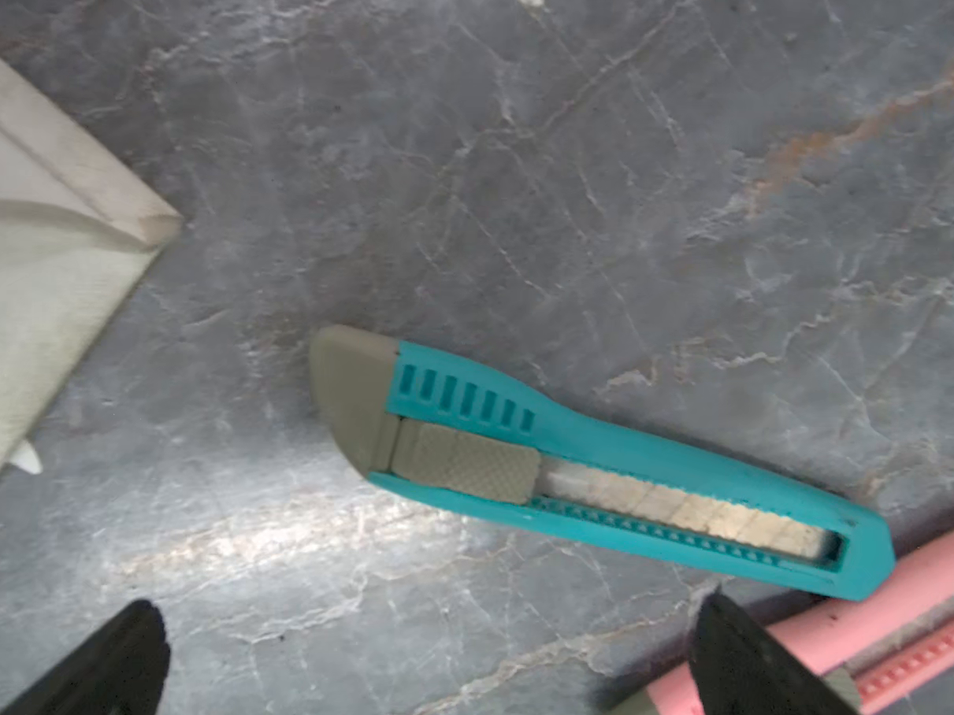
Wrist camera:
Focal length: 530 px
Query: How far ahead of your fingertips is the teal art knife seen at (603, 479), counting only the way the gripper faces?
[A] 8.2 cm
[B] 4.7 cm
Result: B
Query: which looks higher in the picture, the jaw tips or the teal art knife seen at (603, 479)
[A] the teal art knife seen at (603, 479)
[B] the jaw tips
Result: A
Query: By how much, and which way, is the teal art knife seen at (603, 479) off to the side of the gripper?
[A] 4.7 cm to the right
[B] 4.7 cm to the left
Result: A
